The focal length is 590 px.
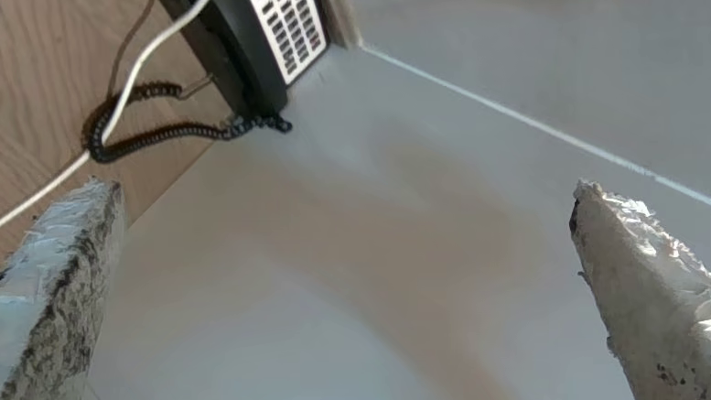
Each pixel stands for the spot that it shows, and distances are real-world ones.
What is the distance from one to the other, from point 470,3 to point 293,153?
26.7 centimetres

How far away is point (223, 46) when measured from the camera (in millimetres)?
653

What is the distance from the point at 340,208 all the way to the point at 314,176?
0.197 feet

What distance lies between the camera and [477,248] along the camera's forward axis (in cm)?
59.4

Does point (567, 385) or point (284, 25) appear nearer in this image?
point (567, 385)

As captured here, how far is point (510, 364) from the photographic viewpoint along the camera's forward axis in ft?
1.721

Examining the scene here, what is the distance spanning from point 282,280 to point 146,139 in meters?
0.237

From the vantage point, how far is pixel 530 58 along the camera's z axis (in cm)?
58.7

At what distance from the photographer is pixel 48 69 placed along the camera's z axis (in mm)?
572

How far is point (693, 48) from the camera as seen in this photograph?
1.507 feet

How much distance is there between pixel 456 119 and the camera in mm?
685

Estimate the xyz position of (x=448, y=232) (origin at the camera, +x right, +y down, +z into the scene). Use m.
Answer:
(0.093, 0.034, 0.611)

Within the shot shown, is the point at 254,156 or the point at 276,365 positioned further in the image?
the point at 254,156

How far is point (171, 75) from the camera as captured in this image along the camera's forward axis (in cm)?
67.8

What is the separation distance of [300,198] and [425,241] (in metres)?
0.162

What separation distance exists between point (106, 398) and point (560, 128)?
56.8 centimetres

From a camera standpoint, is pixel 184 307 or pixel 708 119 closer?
pixel 708 119

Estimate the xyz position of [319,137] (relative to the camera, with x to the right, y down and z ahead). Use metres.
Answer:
(-0.045, -0.075, 0.730)

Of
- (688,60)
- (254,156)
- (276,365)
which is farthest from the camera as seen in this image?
(254,156)

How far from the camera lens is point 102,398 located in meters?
0.622

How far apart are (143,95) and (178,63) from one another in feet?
0.187

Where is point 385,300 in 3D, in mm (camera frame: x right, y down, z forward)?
(29, 101, 589)

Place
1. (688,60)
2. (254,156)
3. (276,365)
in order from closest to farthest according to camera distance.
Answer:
(688,60)
(276,365)
(254,156)
